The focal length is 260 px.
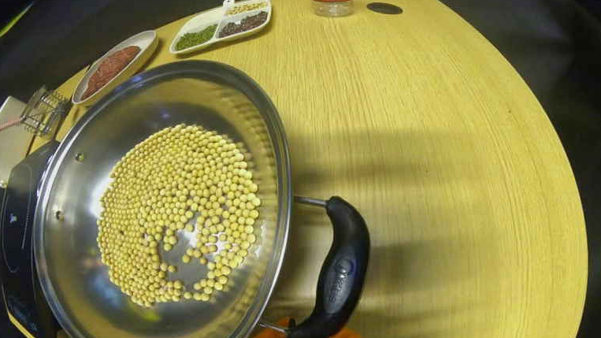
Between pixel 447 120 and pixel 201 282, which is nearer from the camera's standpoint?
pixel 201 282

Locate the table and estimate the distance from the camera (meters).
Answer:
(439, 161), 0.188 meters

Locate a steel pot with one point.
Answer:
(69, 263)

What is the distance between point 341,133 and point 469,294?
0.592 feet

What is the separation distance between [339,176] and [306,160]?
3.1 cm

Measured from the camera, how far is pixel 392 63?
0.247 m

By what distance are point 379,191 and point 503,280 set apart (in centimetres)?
13.6

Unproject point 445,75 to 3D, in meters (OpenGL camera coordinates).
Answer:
(0.158, 0.127, -0.231)

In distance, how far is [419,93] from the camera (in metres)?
0.223

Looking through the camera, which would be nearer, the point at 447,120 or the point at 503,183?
the point at 503,183

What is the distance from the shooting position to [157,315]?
0.490ft

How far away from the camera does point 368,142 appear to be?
0.673 ft

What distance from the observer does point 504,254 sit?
0.143 m

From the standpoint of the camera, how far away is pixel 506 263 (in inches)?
5.46

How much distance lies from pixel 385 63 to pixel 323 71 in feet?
0.229

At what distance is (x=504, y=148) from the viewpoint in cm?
18.4

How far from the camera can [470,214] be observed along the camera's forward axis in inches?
6.45

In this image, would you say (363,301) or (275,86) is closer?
(363,301)

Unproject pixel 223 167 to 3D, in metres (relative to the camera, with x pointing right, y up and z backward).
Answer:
(-0.064, 0.003, -0.203)

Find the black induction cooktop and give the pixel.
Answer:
[17,240]
